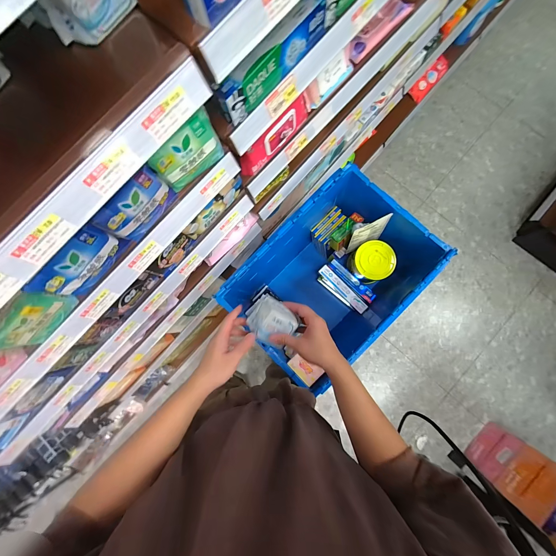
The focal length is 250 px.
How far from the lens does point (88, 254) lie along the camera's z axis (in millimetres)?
380

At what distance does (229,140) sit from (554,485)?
5.924 feet

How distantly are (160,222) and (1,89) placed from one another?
23.0cm

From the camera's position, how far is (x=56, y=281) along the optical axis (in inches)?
14.47

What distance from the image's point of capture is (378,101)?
3.472 ft

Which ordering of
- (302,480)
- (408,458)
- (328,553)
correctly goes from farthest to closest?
(408,458) > (302,480) > (328,553)

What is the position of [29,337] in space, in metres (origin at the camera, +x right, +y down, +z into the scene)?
(-0.406, 0.098, 0.407)

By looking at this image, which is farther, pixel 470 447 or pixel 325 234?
pixel 470 447

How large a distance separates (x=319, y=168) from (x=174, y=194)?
2.503 feet

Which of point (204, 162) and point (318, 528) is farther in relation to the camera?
point (204, 162)

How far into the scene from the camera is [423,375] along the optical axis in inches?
61.37

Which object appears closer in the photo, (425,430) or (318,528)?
(318,528)

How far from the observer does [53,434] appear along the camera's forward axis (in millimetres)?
869

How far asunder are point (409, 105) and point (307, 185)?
3.405 feet

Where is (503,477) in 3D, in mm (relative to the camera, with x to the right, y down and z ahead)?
(1118, 988, 1239)

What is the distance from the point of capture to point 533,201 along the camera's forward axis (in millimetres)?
1606

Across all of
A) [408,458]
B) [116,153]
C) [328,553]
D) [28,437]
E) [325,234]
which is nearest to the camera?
[328,553]

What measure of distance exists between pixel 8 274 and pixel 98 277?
0.145m

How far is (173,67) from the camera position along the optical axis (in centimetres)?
27.8

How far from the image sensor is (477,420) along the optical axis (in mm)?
1501

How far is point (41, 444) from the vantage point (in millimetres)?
856

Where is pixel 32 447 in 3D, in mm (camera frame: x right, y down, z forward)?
(-835, 578, 850)

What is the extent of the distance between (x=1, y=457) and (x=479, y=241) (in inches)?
89.12
